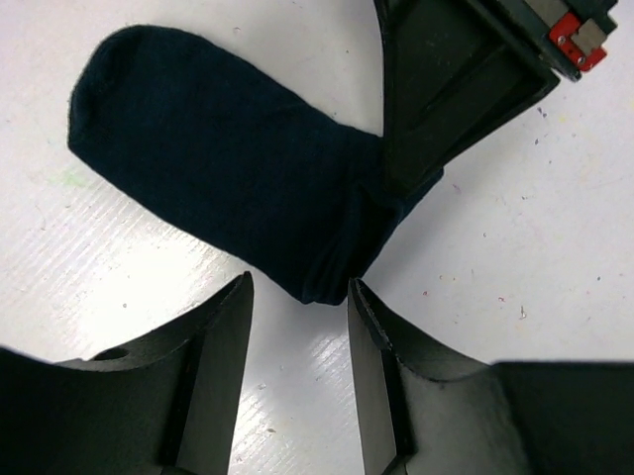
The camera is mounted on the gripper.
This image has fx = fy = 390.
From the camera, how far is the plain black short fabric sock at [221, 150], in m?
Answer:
Around 0.189 m.
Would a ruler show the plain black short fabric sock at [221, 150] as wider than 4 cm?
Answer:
Yes.
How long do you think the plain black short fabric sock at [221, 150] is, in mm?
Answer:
Around 162 mm.
